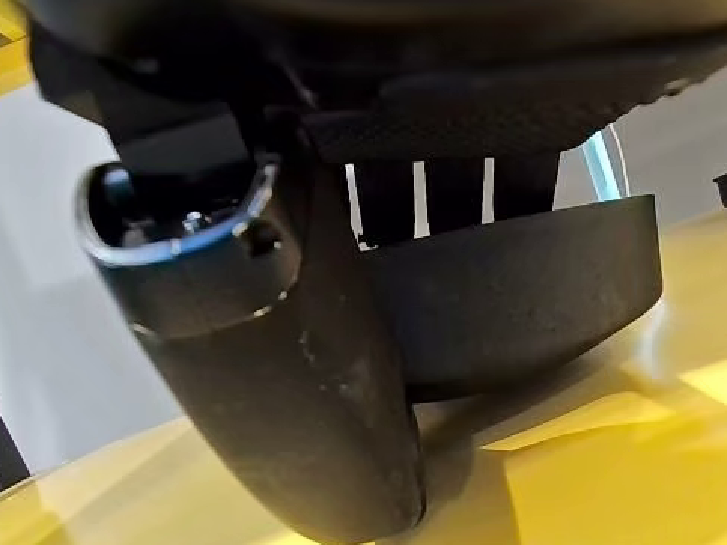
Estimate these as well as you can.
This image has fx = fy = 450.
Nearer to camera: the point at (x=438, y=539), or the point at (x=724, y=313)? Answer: point at (x=438, y=539)
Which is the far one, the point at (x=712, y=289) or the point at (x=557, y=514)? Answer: point at (x=712, y=289)
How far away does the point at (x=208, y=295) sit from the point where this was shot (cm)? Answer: 5.7
